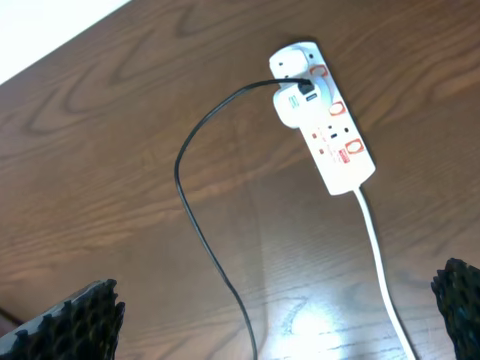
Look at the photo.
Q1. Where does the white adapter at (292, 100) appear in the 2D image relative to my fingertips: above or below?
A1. above

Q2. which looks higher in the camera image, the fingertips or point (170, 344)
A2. the fingertips

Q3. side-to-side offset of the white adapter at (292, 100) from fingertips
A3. 3.1 centimetres to the right

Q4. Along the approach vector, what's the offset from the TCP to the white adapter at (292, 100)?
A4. around 32.3 centimetres

